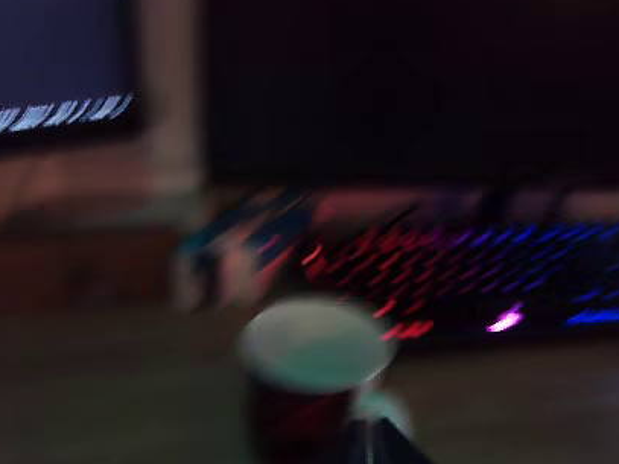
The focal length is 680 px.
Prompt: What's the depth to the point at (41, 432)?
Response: 40.0 centimetres

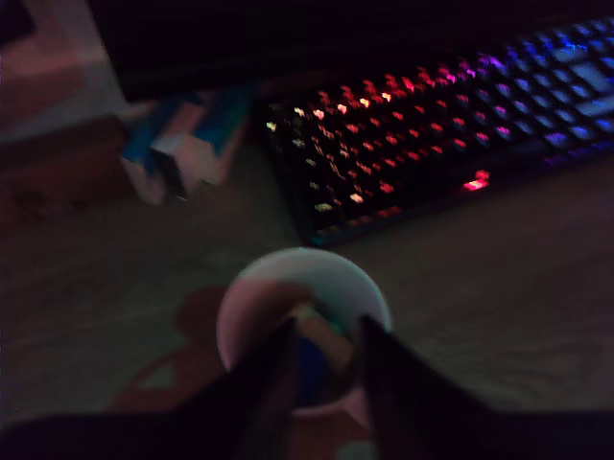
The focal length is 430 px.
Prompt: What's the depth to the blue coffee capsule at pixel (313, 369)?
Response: 22.8 centimetres

